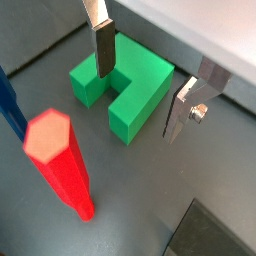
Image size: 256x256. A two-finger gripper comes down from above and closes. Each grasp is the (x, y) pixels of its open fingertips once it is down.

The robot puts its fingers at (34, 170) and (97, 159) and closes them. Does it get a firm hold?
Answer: Yes

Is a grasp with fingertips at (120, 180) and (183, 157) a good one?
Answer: No

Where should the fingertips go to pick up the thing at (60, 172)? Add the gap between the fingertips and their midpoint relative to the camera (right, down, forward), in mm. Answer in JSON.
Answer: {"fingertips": [[30, 201], [96, 145]], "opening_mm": 45, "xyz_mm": [-37, 20, 98]}

